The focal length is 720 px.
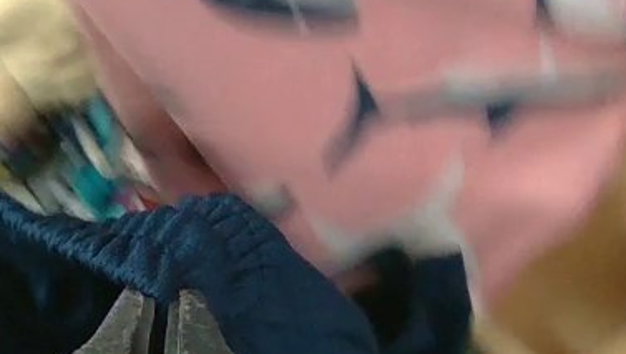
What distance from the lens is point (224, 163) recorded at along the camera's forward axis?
0.319 meters

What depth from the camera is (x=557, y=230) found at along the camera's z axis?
0.399m

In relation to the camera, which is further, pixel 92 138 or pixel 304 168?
pixel 92 138

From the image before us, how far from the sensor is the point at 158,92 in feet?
0.913

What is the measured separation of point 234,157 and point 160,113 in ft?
0.128

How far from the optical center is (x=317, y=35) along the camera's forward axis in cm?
28.6

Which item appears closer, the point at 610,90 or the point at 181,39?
the point at 181,39

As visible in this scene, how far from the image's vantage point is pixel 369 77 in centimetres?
31.7

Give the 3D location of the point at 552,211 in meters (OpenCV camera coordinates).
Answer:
(0.122, 0.019, 0.397)

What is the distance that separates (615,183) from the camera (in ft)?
1.521

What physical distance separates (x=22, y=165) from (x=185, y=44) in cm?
29.7

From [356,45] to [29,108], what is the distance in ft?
0.891

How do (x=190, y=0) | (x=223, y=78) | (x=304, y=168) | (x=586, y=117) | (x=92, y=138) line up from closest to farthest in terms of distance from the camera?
(x=190, y=0), (x=223, y=78), (x=304, y=168), (x=586, y=117), (x=92, y=138)

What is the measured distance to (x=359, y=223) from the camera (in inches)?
14.15

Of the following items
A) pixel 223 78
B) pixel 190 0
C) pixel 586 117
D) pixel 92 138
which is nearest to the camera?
pixel 190 0

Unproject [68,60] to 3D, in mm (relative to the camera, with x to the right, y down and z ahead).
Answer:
(-160, -77, 458)

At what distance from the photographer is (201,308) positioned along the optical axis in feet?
0.399

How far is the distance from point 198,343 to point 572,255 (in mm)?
386

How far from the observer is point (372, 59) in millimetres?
308

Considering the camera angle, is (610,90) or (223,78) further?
(610,90)

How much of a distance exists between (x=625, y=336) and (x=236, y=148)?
0.729ft

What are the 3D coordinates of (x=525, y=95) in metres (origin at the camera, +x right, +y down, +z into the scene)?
(0.097, -0.038, 0.359)

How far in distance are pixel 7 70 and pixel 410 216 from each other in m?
0.284
